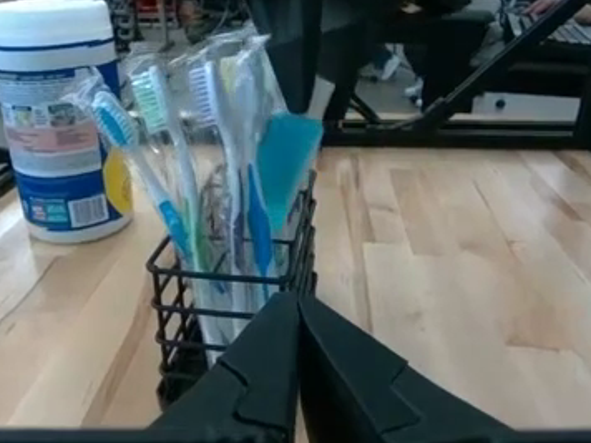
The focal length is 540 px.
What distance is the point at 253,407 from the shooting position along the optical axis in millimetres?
62

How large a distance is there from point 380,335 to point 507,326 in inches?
3.67

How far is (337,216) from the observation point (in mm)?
553

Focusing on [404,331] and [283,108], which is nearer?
[283,108]

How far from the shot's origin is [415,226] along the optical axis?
0.54 meters

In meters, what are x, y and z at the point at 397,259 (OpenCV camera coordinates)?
(0.087, 0.033, 0.478)

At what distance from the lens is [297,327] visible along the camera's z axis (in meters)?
0.09

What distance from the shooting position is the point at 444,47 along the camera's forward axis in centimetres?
98.3

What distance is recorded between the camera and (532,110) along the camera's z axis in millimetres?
894

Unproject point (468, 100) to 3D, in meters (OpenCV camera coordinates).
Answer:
(0.224, -0.158, 0.724)

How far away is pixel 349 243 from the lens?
0.50 meters

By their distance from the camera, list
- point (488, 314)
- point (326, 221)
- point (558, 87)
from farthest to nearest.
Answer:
point (558, 87) > point (326, 221) > point (488, 314)

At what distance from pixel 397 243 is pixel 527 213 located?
15.8 centimetres

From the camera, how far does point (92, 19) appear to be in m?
0.44

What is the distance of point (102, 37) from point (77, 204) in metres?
0.15

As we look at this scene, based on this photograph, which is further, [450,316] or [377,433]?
[450,316]

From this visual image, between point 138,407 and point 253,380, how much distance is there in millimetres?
279

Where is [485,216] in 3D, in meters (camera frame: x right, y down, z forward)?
(0.189, -0.005, 0.559)

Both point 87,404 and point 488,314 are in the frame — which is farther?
point 488,314

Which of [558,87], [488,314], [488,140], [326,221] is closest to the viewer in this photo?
[488,314]

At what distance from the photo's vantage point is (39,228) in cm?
48.1

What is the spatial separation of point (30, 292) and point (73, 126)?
14.4 cm

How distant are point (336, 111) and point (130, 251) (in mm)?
270
